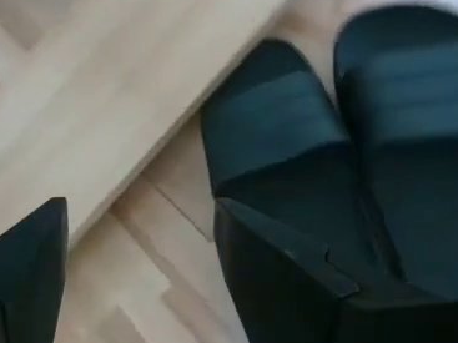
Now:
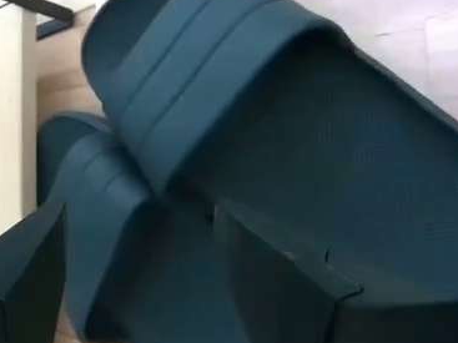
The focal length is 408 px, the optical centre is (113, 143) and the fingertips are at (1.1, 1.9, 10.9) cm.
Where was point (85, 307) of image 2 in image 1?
[231, 175]
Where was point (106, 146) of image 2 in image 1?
[320, 93]
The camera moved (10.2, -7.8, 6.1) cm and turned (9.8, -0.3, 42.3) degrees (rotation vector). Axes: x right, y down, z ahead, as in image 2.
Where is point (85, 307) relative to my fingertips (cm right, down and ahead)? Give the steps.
Match in image 1: (231, 175)
Lens distortion: small
With the camera's turn undone = (231, 175) rotated by (-9.8, 0.3, -42.3) degrees = (250, 150)
Shift in x = 250 − 85 = 165 px
Pixels from centre = 250 − 113 = 137 px
Depth = (focal length × move right − pixels from centre × move ahead) ÷ shift = (408 × 10.2 − 137 × 6.1) ÷ 165 = (4161.6 − 835.7) ÷ 165 = 3325.9 ÷ 165 = 20.2 cm
Right of the camera = (x − centre x) × depth ÷ focal length = (85 − 113) × 20.2 ÷ 408 = -1.4 cm
Down from the camera = (y − centre y) × depth ÷ focal length = (307 − 143) × 20.2 ÷ 408 = 8.1 cm
From the fingertips = (right, down, depth) − fingertips = (-1.4, 8.1, 20.2) − (1.1, 1.9, 10.9) = (-2.5, 6.2, 9.3) cm
Between the fingers? no
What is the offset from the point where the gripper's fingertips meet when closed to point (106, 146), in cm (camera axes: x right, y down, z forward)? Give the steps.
Match in image 1: (320, 93)
Lens distortion: small
With the camera's turn undone = (320, 93) rotated by (-9.8, 0.3, -42.3) degrees = (255, 34)
Shift in x = 255 − 106 = 149 px
Pixels from centre = 255 − 113 = 142 px
Depth = (focal length × move right − pixels from centre × move ahead) ÷ shift = (408 × 10.2 − 142 × 6.1) ÷ 149 = (4161.6 − 866.2) ÷ 149 = 3295.4 ÷ 149 = 22.1 cm
Right of the camera = (x − centre x) × depth ÷ focal length = (106 − 113) × 22.1 ÷ 408 = -0.4 cm
Down from the camera = (y − centre y) × depth ÷ focal length = (146 − 143) × 22.1 ÷ 408 = 0.2 cm
From the fingertips = (right, down, depth) − fingertips = (-0.4, 0.2, 22.1) − (1.1, 1.9, 10.9) = (-1.5, -1.7, 11.2) cm
Between the fingers? no
